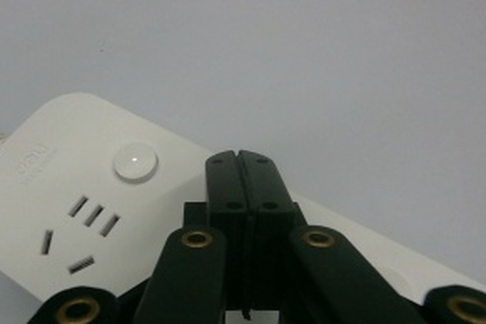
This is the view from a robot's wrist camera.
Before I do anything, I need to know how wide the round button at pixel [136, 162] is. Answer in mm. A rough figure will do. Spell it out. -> fifteen millimetres
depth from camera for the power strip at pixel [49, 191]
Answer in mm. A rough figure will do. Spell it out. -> one hundred fifteen millimetres
